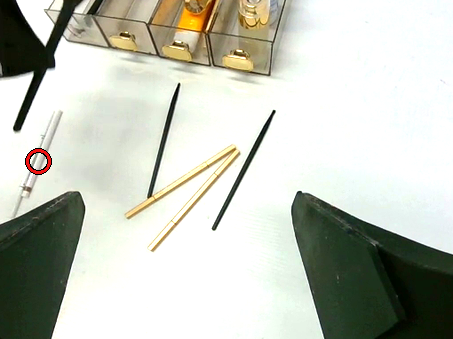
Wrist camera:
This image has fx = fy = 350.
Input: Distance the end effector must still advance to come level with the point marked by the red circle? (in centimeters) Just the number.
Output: 21
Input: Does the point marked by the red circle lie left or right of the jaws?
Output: left
